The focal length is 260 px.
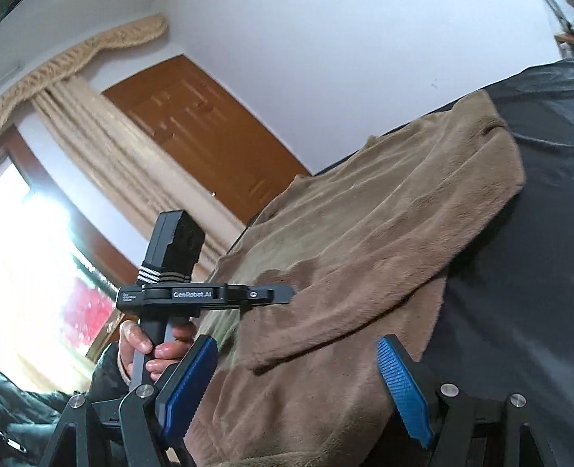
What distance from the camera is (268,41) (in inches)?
54.37

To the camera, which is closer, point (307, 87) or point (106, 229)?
point (106, 229)

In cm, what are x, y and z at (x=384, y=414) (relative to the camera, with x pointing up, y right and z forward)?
(-6.8, 3.8, 7.7)

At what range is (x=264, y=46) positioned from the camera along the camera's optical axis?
1418 mm

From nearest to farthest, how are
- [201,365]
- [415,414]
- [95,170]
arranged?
[415,414]
[201,365]
[95,170]

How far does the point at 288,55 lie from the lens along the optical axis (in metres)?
1.407

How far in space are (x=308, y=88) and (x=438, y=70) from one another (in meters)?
0.829

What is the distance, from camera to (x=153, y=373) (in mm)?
161

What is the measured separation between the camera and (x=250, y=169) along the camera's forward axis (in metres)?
1.766

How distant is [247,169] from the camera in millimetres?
1751

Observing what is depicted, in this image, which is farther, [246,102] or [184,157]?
[246,102]

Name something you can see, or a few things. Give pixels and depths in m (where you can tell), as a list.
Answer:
- grey cover (554, 266)
- wooden door (205, 136): 1.611 m
- bright window (11, 241)

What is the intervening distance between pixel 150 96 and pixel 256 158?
91.0cm

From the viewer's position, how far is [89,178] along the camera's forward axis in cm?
100.1

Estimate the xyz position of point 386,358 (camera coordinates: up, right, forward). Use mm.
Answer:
(-48, 39, 88)

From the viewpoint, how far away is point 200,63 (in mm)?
1726

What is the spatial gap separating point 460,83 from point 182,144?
65.93 inches

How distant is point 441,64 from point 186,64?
1.821m
